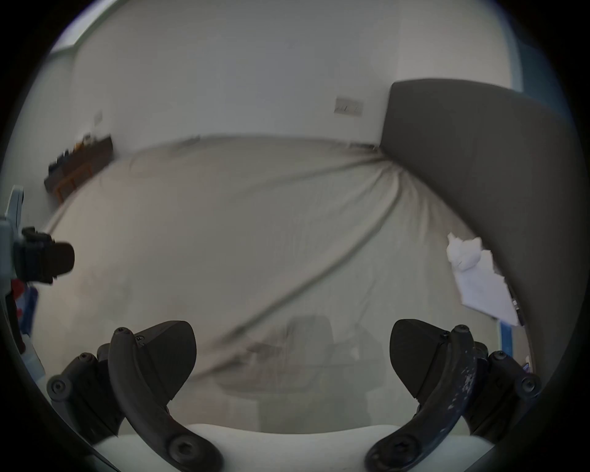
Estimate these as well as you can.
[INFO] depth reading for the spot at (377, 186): 19.2 inches
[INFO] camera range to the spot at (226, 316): 6.9 inches
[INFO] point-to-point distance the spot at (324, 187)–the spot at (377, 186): 7.3 inches
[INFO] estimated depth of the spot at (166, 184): 16.5 inches
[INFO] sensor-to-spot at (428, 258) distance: 10.8 inches
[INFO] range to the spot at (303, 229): 12.1 inches
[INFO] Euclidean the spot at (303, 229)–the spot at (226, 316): 7.5 inches
